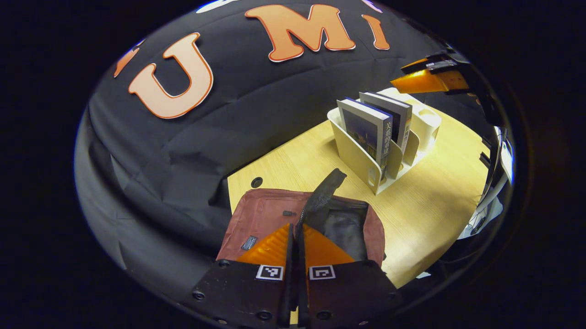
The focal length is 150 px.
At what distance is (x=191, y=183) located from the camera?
0.540m

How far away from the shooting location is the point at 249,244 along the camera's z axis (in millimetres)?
318

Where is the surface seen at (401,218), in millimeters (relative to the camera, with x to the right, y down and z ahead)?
(297, 154, 289)

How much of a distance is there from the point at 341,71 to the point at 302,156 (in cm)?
44.1

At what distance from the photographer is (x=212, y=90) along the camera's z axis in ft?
1.128

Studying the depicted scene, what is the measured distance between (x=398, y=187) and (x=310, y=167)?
0.325 m

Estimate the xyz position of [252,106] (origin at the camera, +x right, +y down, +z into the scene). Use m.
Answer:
(-0.134, -0.240, 0.455)

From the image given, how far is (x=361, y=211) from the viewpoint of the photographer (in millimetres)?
305

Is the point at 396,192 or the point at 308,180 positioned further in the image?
the point at 308,180

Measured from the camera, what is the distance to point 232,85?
362mm

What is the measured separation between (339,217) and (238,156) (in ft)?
1.631

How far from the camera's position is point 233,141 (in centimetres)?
54.3

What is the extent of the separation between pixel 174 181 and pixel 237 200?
0.308 meters

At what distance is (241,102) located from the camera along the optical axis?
0.425 m

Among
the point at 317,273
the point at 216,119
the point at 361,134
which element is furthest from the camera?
the point at 216,119

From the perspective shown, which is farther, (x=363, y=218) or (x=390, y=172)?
(x=390, y=172)

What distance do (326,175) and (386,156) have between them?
22.5 cm

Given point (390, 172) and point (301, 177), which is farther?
point (301, 177)

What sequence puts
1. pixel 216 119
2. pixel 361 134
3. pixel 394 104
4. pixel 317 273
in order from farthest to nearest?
pixel 216 119 > pixel 361 134 > pixel 394 104 > pixel 317 273

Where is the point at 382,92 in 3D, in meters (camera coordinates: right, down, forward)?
(0.339, -0.317, 0.401)

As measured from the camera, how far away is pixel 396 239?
25.9 centimetres

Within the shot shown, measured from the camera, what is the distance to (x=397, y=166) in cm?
33.0

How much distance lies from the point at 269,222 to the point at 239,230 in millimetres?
92
